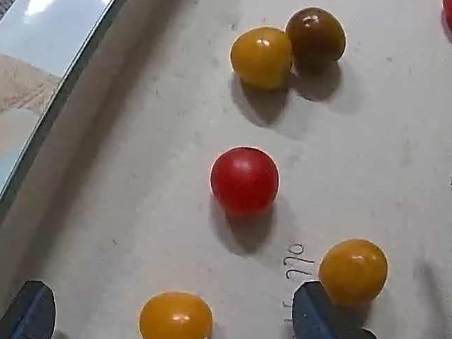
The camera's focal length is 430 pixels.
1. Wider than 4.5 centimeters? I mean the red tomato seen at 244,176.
No.
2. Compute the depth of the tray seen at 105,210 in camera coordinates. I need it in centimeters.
The camera is 14.5 centimeters from the tray seen at 105,210.
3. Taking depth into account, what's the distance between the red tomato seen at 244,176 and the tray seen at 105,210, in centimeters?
Straight line: 4.9 centimeters.
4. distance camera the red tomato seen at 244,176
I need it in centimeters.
I'd say 12.7 centimeters.
